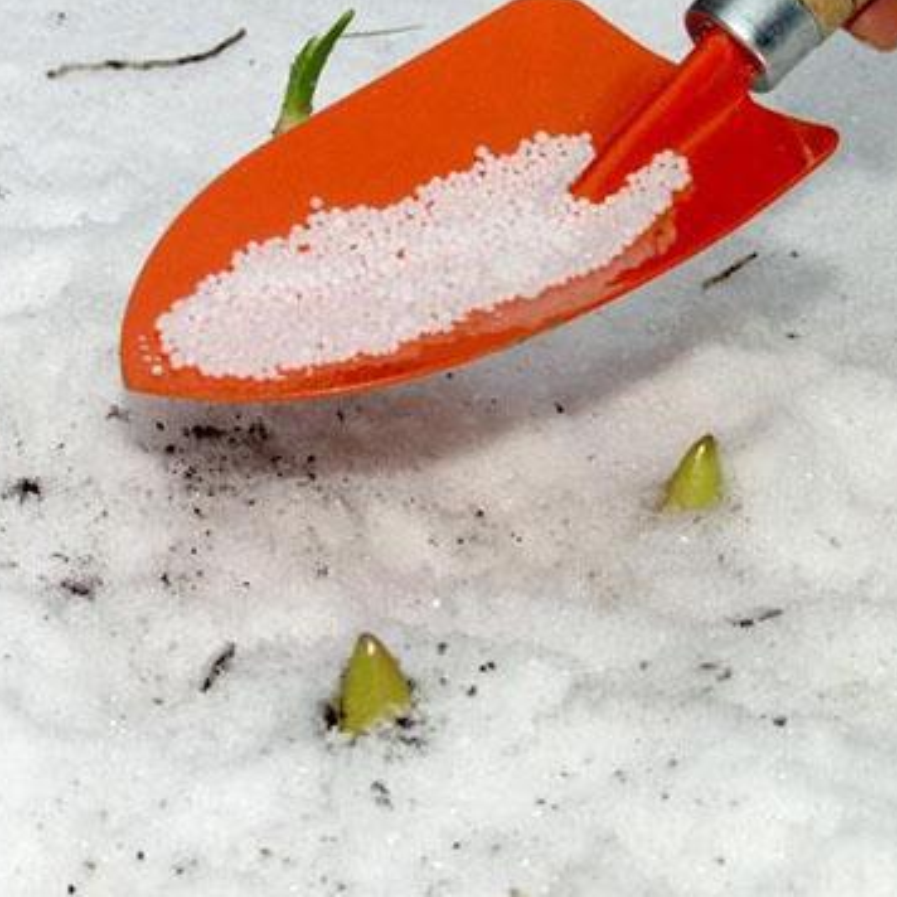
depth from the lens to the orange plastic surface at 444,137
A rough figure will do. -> approximately 0.67 m
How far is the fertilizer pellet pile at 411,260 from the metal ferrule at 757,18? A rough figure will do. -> approximately 0.09 m
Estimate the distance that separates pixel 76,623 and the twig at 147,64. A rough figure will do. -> approximately 0.18 m
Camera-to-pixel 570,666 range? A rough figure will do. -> approximately 0.62 m
